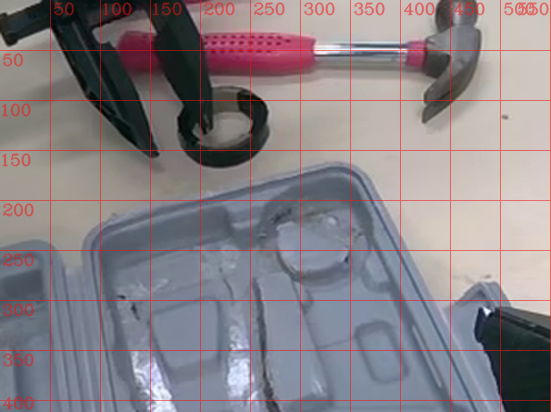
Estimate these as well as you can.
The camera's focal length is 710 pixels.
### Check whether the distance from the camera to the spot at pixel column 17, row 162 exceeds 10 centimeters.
yep

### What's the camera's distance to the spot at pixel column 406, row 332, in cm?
~26.4 centimeters

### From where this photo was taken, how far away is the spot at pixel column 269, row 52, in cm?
~35.8 centimeters

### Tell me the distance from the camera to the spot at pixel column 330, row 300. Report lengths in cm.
~27.3 centimeters

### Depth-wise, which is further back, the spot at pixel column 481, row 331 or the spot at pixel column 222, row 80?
the spot at pixel column 222, row 80

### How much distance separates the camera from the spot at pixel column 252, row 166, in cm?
~33.1 centimeters

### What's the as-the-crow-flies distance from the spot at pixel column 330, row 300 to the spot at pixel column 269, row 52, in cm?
~14.2 centimeters

